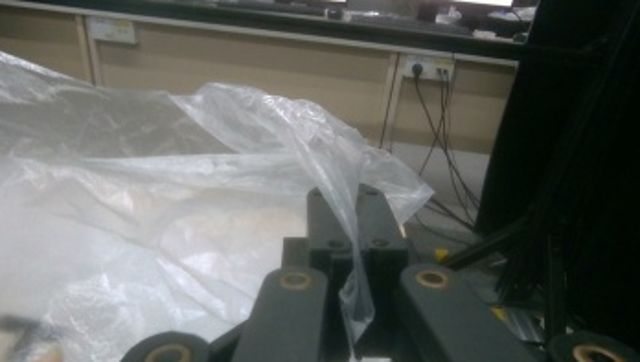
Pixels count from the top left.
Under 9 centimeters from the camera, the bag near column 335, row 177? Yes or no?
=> no
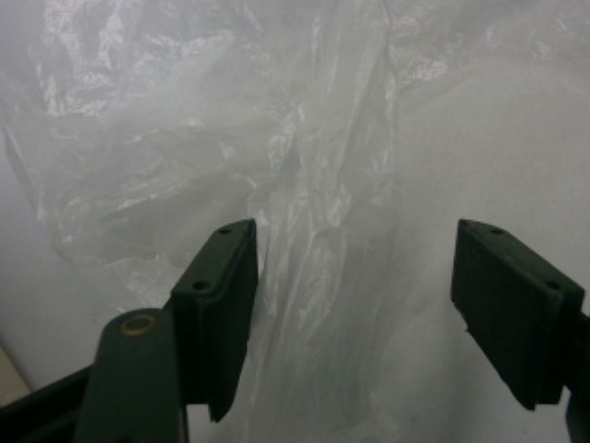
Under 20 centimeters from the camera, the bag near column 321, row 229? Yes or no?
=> yes
